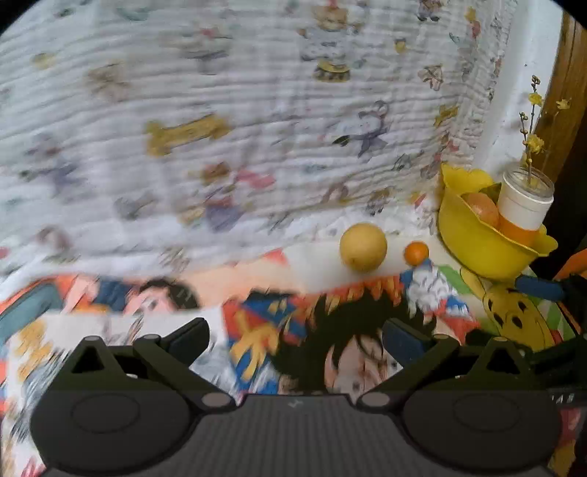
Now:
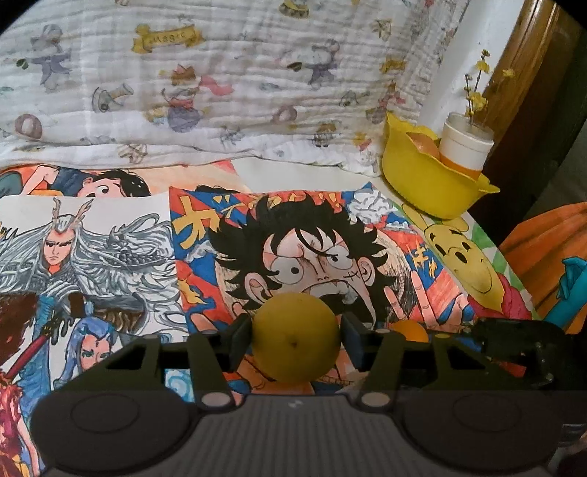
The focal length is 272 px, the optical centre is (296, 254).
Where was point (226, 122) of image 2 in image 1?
[272, 212]
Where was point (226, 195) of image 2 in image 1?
[282, 302]
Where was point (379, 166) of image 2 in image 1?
[436, 224]
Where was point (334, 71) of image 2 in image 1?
[385, 137]
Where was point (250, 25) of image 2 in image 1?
[282, 100]
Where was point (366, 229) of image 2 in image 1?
[425, 320]
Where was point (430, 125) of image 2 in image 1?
[484, 165]
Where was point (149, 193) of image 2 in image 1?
[201, 304]
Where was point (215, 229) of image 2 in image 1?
[274, 352]
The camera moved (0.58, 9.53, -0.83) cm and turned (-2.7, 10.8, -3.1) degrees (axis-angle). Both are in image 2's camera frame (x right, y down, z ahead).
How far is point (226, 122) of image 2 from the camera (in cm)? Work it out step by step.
Same point in image 1: (272, 212)
Lens distortion: too large to triangulate
Estimated depth ≈ 28.9 cm
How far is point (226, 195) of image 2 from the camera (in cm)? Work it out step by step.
Same point in image 1: (282, 302)
Lens distortion: small
With the camera's turn undone = (282, 302) rotated by (2.7, -10.8, 3.1) degrees = (227, 288)
Parallax in y = 288 - 195 = 93 px
Pixels from centre = 288 - 254 = 34 px
Depth = (focal length × move down - pixels from centre × move ahead) / parallax = (272 × 9.53 - 34 × (-0.83)) / 93 = (2592.16 - (-28.22)) / 93 = 2620.38 / 93 = 28.2 cm
